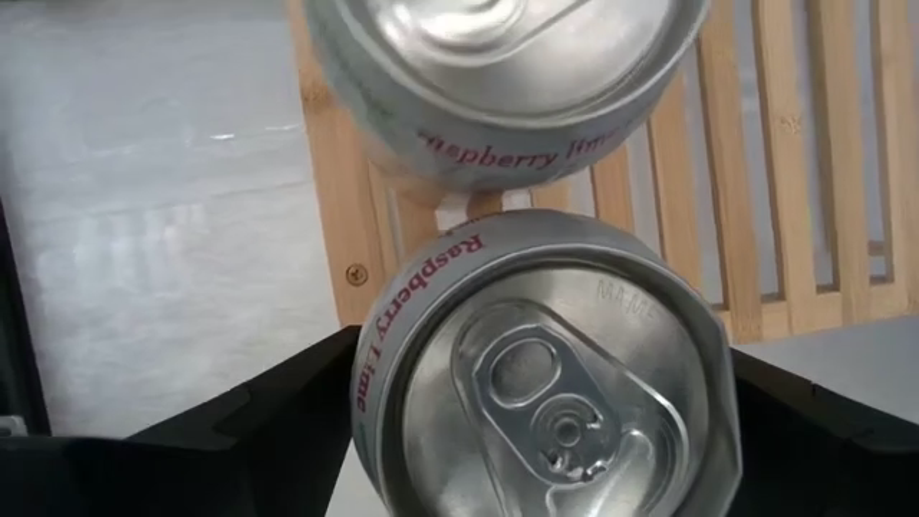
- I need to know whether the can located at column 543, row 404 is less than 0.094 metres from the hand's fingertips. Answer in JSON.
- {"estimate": true}
